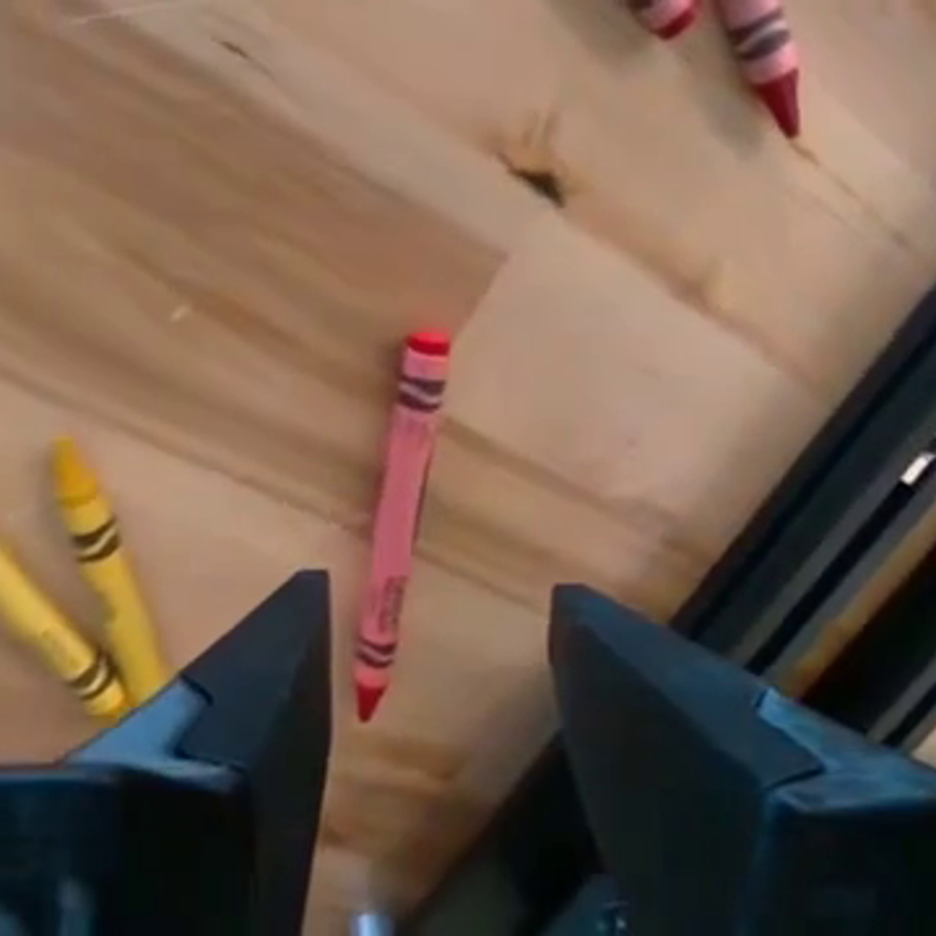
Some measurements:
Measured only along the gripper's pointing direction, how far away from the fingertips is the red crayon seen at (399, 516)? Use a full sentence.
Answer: Measured along the approach axis, the fingertips are short of the red crayon seen at (399, 516) by 0.064 m.
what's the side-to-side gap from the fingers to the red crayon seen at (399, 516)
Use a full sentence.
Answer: To line the gripper up with the red crayon seen at (399, 516), it needs to move 0.008 m left.
